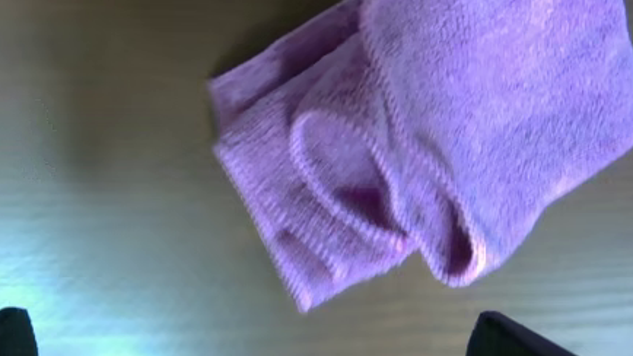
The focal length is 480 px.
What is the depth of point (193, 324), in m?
0.195
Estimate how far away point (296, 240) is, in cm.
18.4
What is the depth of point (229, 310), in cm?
19.8
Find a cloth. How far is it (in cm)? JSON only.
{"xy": [407, 167], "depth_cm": 15.9}
